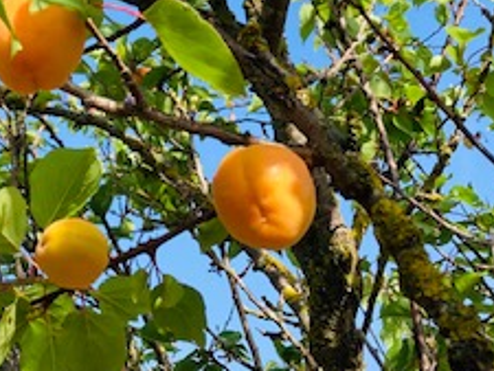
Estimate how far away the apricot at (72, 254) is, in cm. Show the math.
Edges: (34, 254), (110, 254)
Physical size: about 3.4 cm
Size in the image = 110 - 34 = 76 px
Focal length: about 1270 px
Depth = focal length * physical size / size in the image = 1270 * 3.4 / 76 = 56.8 cm
